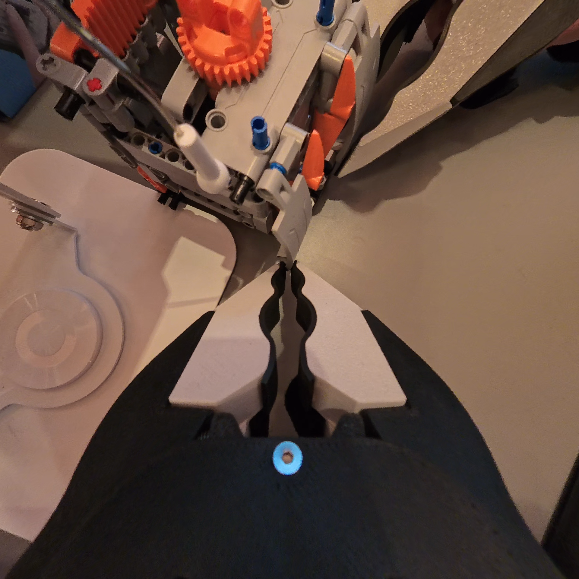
Which of pixel (56,60) or pixel (290,523) is the shorter distance from the camera?
pixel (290,523)

camera to the orange gear at (224,40) distance pls
(Unit: inches) Just the number.
2.9

What's the distance from my viewpoint to the grey curved panel at (292,219), in inches? Just the number.
3.8

Let me know the depth of pixel (213,8). (Unit: inches) Just the number.
2.8

Can you tell how far pixel (528,290) is from the camera, in inches? Just the number.
7.1

Depth reading at pixel (108,402), in inches? Just the number.
6.1

